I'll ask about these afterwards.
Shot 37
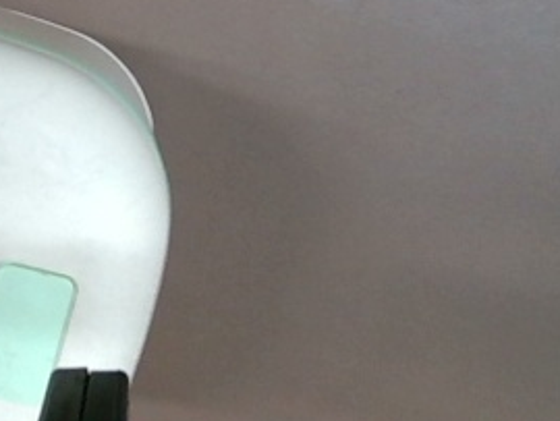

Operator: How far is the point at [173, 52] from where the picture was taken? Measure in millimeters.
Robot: 400 mm or so.
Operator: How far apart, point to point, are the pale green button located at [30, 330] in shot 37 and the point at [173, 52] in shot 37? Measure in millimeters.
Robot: Close to 201 mm.
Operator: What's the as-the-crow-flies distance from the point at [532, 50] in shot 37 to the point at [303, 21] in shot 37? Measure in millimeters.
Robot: Somewhere around 120 mm.
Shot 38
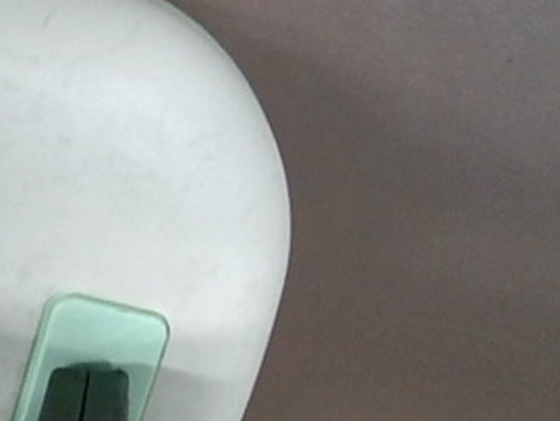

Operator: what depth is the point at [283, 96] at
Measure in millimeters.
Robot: Maybe 339 mm.
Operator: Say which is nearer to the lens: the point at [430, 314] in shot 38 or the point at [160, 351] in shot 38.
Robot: The point at [160, 351] in shot 38 is nearer.
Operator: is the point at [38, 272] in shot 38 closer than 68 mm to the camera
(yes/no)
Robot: no
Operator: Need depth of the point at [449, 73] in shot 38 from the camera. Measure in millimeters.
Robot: Close to 350 mm.
